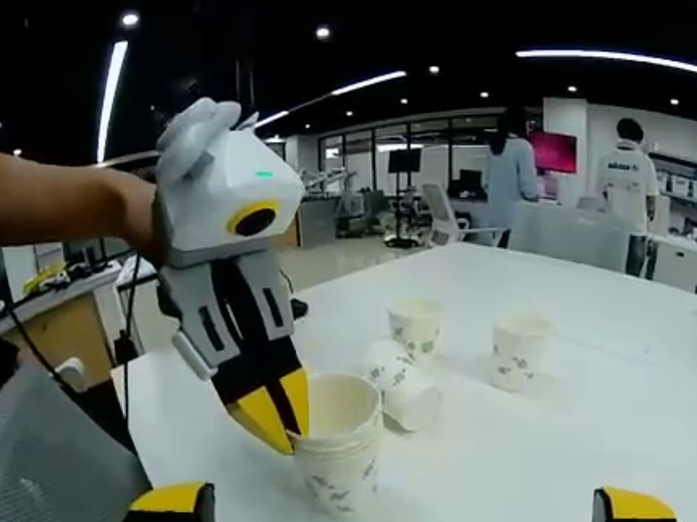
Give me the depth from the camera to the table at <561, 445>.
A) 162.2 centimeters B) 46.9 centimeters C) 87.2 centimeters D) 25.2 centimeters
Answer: D)
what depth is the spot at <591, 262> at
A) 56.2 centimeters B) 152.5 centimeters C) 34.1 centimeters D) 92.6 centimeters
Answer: D)
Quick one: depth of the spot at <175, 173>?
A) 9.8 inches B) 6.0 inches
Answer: B)
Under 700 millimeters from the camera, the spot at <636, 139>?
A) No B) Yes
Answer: A)
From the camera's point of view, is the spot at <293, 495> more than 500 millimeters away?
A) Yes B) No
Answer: B)
